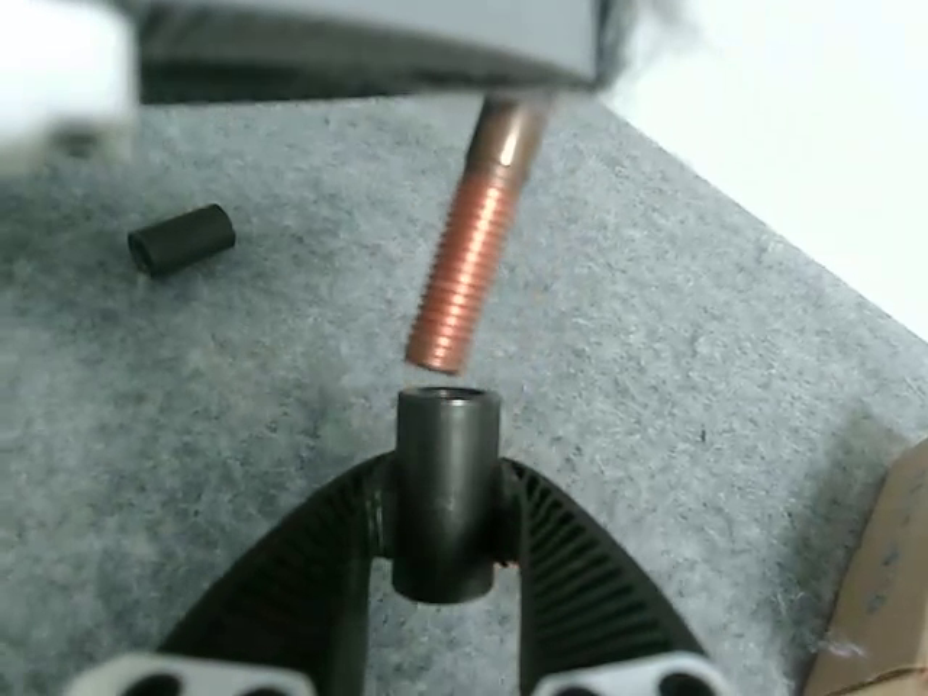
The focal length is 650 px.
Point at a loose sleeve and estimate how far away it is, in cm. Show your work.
Location: (180, 241)
Endpoints: (134, 259), (231, 223)
Size in pixels = √((231 - 134)² + (259 - 223)²) = 103 px
True size ≈ 3.6 cm
Depth = focal length · true size / size in pixels = 650 · 3.6 / 103 = 22.7 cm
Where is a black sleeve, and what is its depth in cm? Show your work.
Location: (445, 487)
Endpoints: (396, 494), (501, 496)
Size in pixels = √((501 - 396)² + (496 - 494)²) = 105 px
True size ≈ 1.9 cm
Depth = focal length · true size / size in pixels = 650 · 1.9 / 105 = 11.8 cm
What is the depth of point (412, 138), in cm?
35.3
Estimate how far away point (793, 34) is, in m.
0.38
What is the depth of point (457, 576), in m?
0.11
